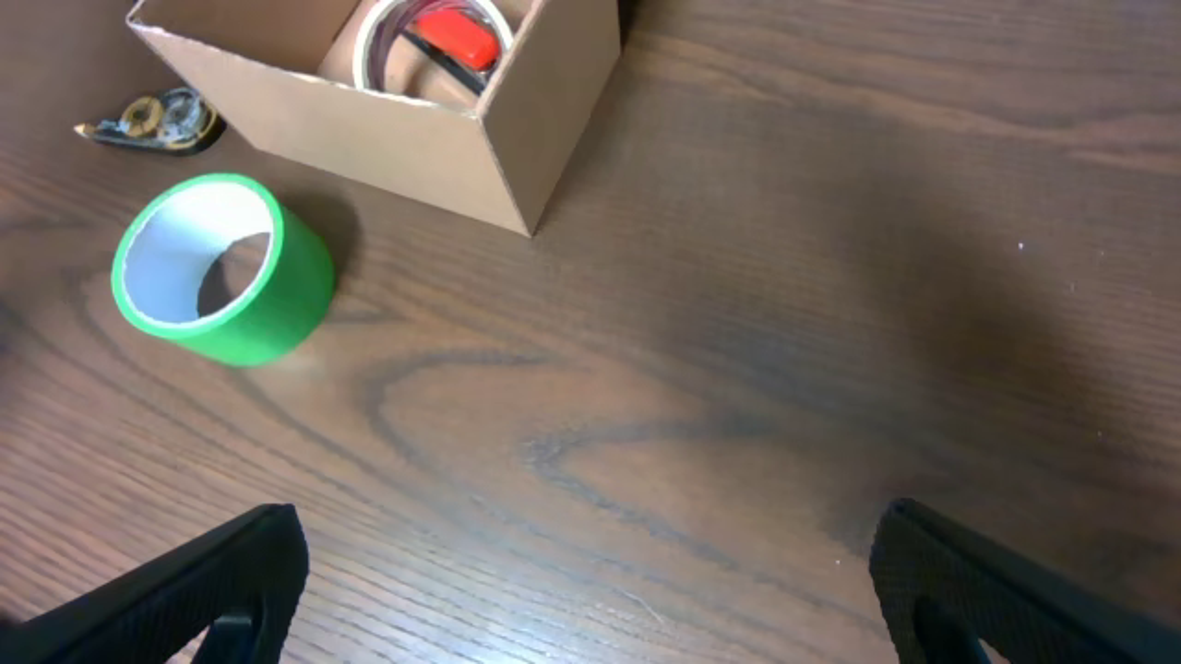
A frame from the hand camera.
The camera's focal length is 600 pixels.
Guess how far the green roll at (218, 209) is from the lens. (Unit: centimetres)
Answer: ~31.6 cm
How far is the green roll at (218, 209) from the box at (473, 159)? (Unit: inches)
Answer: ~6.2 in
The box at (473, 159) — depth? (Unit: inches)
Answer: ~10.3 in
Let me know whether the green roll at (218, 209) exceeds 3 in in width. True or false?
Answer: true
